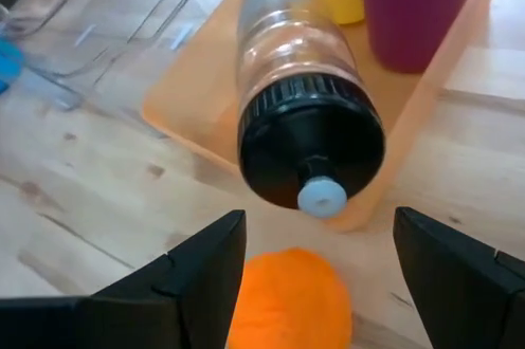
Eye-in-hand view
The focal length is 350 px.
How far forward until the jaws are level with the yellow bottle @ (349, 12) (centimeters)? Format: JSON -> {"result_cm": 22.5}
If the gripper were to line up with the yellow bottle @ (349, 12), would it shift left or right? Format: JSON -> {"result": "right"}
